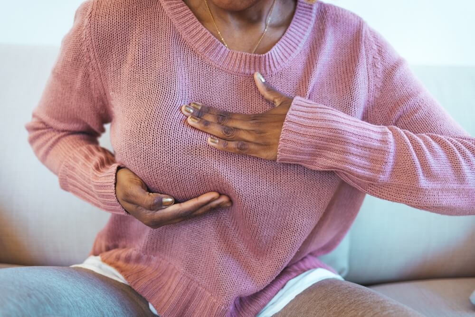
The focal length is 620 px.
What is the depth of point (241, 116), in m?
0.940
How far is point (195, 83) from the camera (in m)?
0.955
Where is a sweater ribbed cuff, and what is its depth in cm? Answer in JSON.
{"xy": [334, 141], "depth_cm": 92.5}
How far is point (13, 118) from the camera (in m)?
1.243
